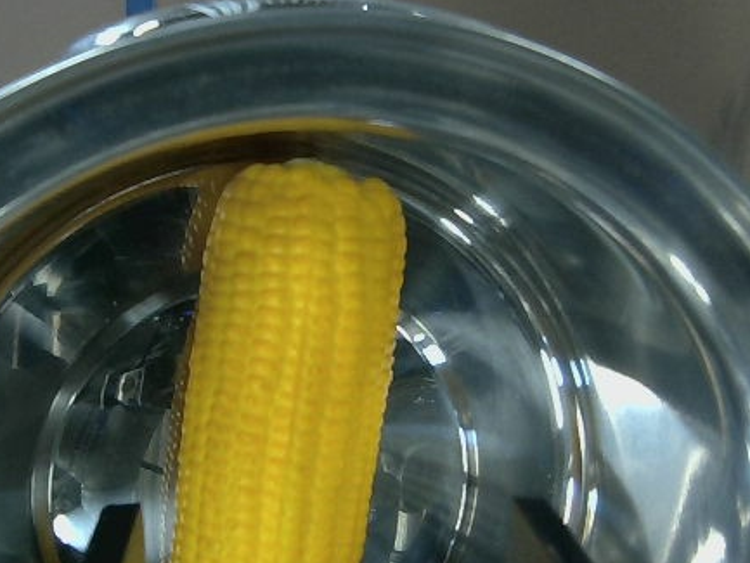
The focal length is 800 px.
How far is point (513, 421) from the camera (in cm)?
24.1
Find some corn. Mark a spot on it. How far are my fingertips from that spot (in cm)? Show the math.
Where the fingertips would meet: at (321, 536), depth ≈ 16.0 cm
Corn: at (291, 359), depth ≈ 18.4 cm
Forward = object depth − fingertip depth = 18.4 − 16.0 = 2.4 cm
Right of the fingertips ≈ -0.5 cm
Down from the fingertips ≈ -3.2 cm
Straight-line distance = √(forward² + right² + down²) = √(2.4² + (-0.5)² + (-3.2)²) = 4.0 cm
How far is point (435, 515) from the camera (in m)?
0.254
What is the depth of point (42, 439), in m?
0.229
